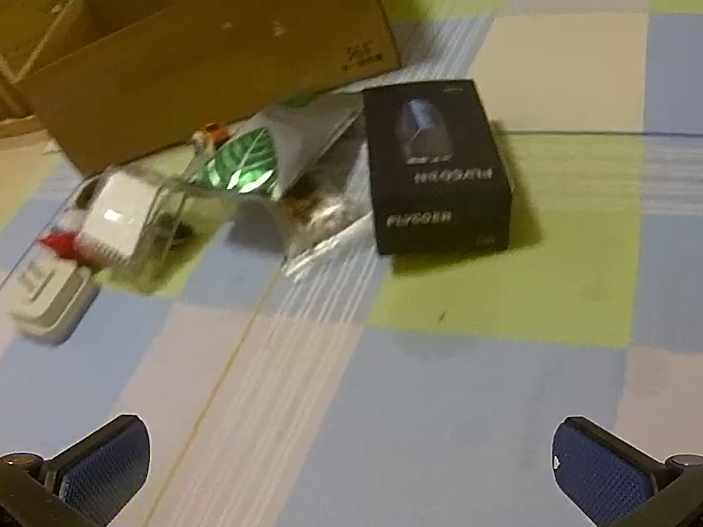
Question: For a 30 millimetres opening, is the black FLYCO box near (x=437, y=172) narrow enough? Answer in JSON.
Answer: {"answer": false}

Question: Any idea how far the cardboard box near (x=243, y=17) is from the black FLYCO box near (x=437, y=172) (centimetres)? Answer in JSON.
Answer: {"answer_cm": 23.7}

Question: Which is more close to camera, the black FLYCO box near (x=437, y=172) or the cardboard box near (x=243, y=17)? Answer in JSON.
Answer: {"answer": "black FLYCO box"}

